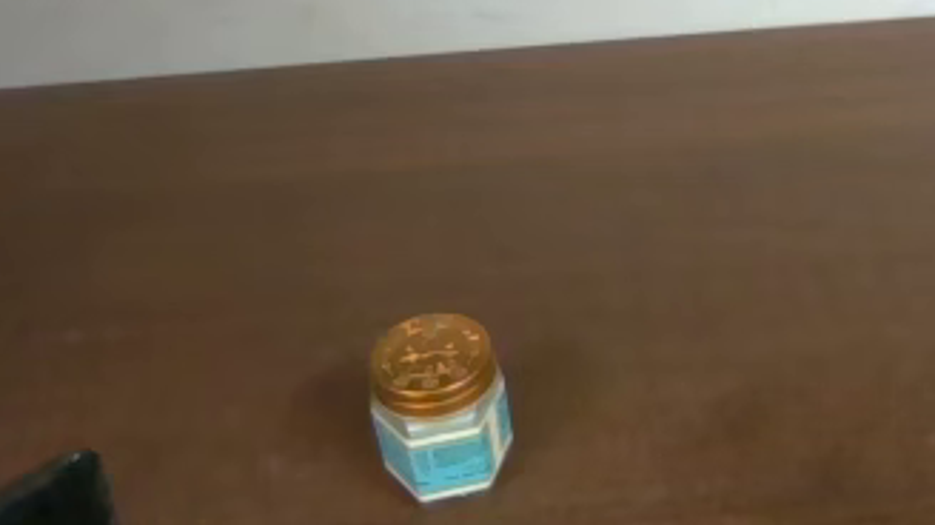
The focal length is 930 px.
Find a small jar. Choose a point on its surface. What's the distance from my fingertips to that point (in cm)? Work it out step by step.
Where the fingertips would meet: pixel (563, 496), depth ≈ 9.5 cm
Small jar: pixel (440, 389), depth ≈ 28.0 cm
Forward = object depth - fingertip depth = 28.0 - 9.5 = 18.5 cm
Right of the fingertips ≈ -3.9 cm
Down from the fingertips ≈ 3.3 cm
Distance = √(forward² + right² + down²) = √(18.5² + (-3.9)² + 3.3²) = 19.2 cm
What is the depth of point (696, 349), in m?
0.360
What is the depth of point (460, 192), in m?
0.472
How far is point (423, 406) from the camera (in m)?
0.280
